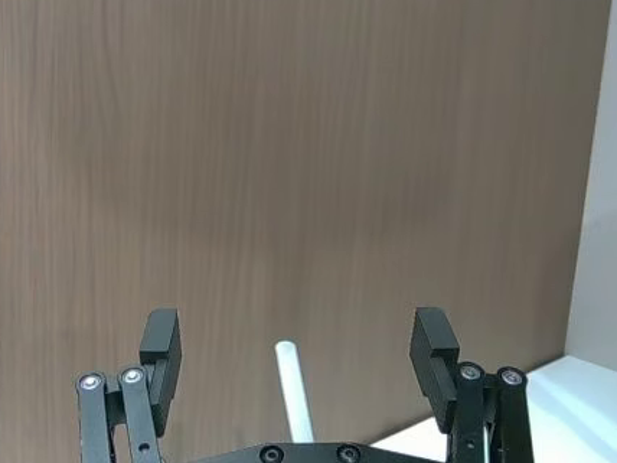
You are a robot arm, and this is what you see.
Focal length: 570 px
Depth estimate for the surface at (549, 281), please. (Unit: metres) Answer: Looks like 0.733 m.
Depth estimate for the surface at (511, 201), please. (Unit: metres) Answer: Looks like 0.617 m.
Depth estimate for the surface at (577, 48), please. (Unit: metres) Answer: Looks like 0.643 m.
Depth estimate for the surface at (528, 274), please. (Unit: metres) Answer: Looks like 0.687 m.
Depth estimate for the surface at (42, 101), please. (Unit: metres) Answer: Looks like 0.276 m.
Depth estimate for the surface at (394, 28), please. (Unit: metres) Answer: Looks like 0.437 m.
